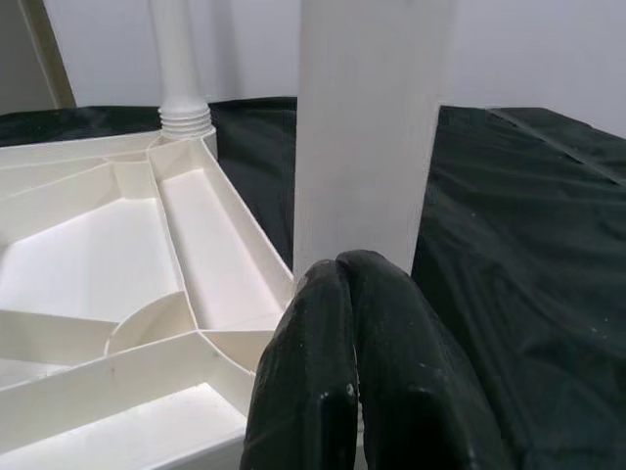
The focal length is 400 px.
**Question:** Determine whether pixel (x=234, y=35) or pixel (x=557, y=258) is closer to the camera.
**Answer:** pixel (x=557, y=258)

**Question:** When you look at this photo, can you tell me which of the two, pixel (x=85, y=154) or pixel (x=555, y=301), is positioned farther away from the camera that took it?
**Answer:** pixel (x=85, y=154)

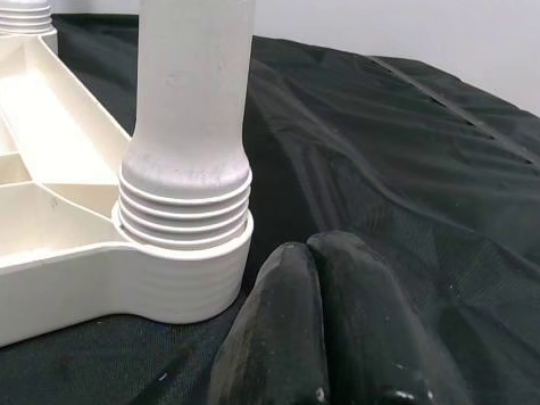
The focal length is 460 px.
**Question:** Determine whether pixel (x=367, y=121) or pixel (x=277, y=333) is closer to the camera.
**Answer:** pixel (x=277, y=333)

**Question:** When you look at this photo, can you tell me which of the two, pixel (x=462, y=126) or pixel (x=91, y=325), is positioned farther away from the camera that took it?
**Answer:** pixel (x=462, y=126)

